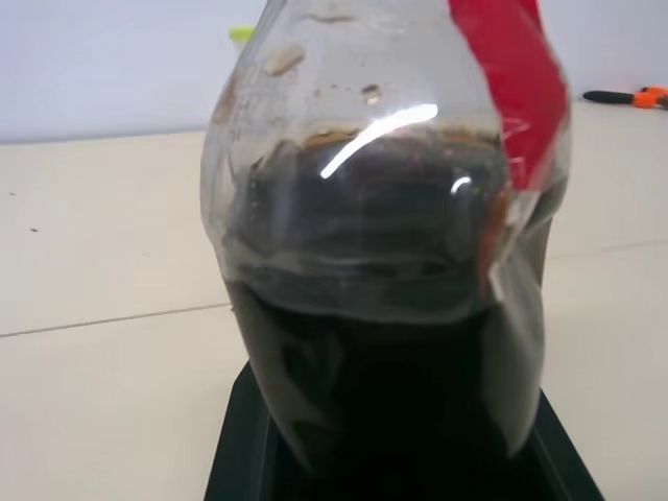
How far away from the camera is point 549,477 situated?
57mm

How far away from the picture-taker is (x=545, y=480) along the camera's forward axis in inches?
2.22

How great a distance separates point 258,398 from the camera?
68 mm

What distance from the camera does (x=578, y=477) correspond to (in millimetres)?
63

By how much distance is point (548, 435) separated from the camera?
0.064 meters

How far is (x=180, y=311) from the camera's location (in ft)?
0.734

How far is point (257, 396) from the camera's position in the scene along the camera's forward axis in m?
0.068

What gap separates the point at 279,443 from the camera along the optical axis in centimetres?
6.1
